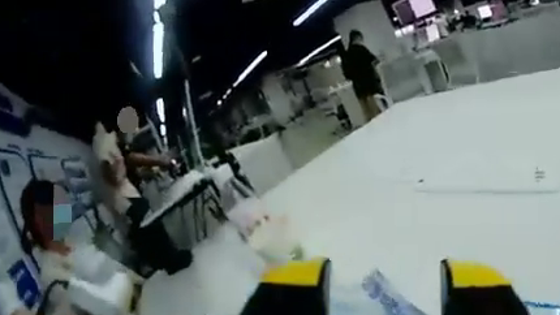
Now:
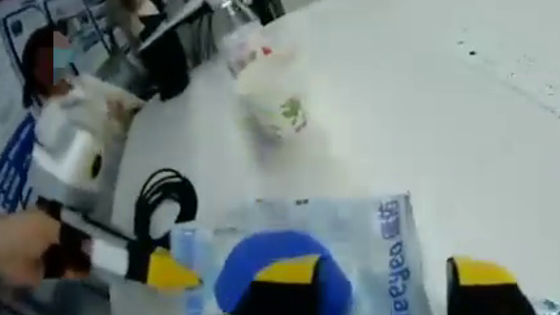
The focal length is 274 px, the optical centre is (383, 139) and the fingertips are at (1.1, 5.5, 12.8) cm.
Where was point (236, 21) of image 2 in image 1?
[237, 196]
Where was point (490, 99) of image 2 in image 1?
[445, 205]
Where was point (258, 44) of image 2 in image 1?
[260, 214]
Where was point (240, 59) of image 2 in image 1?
[248, 226]
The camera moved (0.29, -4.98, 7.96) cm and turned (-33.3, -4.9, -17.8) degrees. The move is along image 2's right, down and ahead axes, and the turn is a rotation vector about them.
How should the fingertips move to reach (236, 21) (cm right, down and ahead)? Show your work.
Match in image 1: (237, 196)
Lens distortion: too large to triangulate
Depth ≈ 23.4 cm
Right of the camera ≈ -15.2 cm
Down from the camera ≈ -12.3 cm
Offset = (right, down, depth) − fingertips = (-15.2, -12.3, 23.4) − (1.1, 5.5, 12.8) = (-16.3, -17.8, 10.6) cm
Between the fingers? no
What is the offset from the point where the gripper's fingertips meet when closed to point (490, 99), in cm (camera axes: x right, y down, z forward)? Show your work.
Match in image 1: (445, 205)
Lens distortion: too large to triangulate
Depth ≈ 27.3 cm
Right of the camera ≈ 11.4 cm
Down from the camera ≈ -4.3 cm
Offset = (right, down, depth) − fingertips = (11.4, -4.3, 27.3) − (1.1, 5.5, 12.8) = (10.3, -9.8, 14.5) cm
Between the fingers? no
